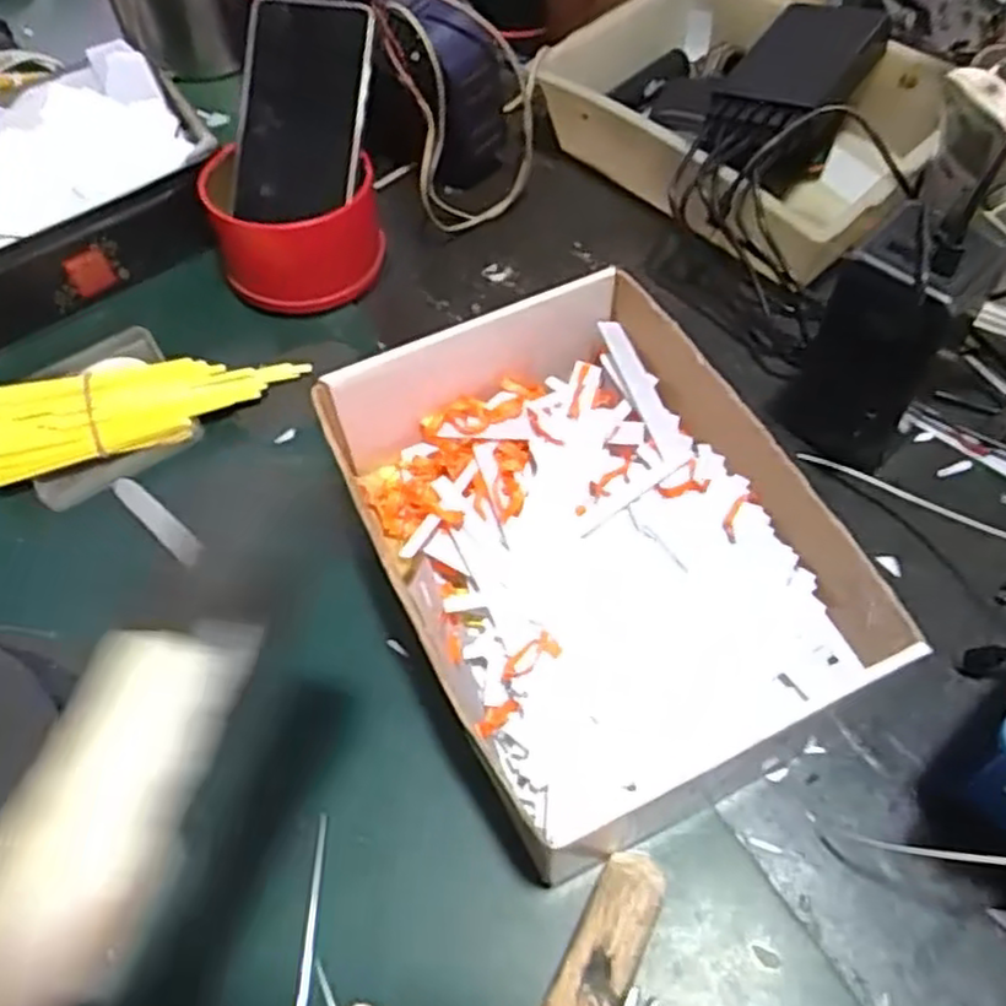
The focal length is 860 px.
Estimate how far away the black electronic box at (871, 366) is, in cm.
42.6
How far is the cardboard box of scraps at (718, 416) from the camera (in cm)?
41.0
